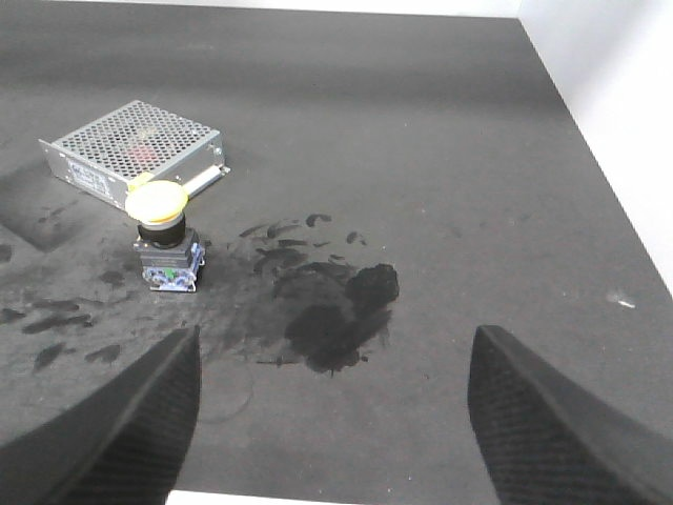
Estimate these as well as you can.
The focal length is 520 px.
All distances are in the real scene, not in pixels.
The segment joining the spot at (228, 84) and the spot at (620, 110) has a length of 42 cm.
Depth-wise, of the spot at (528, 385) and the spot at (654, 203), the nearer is the spot at (528, 385).
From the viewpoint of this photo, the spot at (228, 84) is 63 cm away.
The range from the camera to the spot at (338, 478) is 28 cm.
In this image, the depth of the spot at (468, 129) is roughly 56 cm.
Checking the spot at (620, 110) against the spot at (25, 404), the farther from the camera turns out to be the spot at (620, 110).
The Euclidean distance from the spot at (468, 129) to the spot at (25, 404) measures 46 cm.
